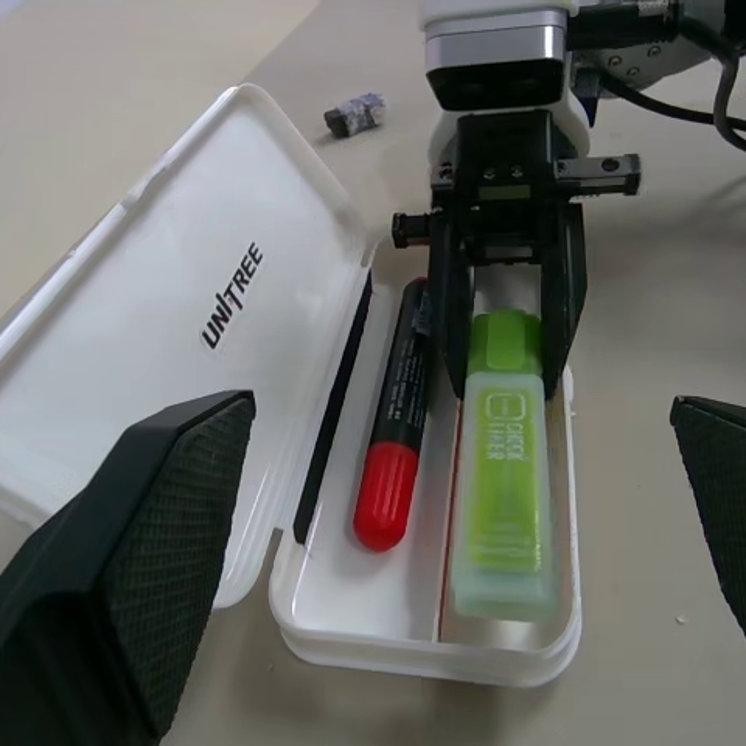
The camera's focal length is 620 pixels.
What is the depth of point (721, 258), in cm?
28.3
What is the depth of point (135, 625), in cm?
6.2
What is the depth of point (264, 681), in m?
0.168
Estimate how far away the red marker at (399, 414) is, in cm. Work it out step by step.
Physical size ≈ 1.6 cm
Edge pixels: (377, 410), (422, 419)
Size in pixels = sqrt((422 - 377)^2 + (419 - 410)^2) = 46 px
Depth = focal length * physical size / size in pixels = 620 * 1.6 / 46 = 21.6 cm
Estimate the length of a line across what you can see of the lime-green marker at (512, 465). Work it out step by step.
Physical size ≈ 2.6 cm
Edge pixels: (459, 465), (546, 465)
Size in pixels = 546 - 459 = 87 px
